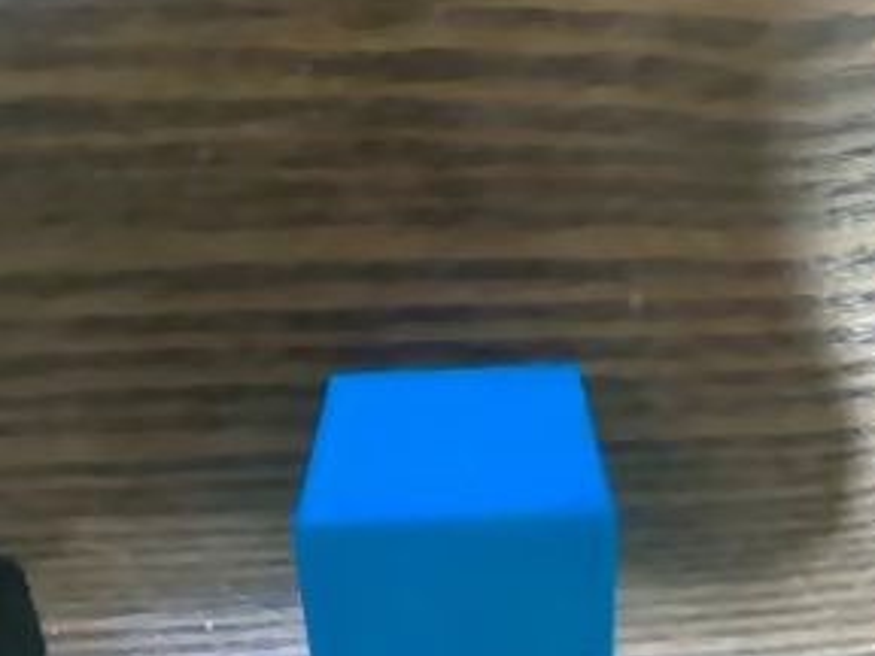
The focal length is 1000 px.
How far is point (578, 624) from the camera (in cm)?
8.1
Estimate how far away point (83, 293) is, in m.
0.10
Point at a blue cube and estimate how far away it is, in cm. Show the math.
Pixel: (460, 517)
Edge pixels: (300, 569), (618, 554)
Size in the image = √((618 − 300)² + (569 − 554)²) = 318 px
Physical size ≈ 2.5 cm
Depth = focal length × physical size / size in the image = 1000 × 2.5 / 318 = 7.9 cm
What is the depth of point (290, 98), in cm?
9.1
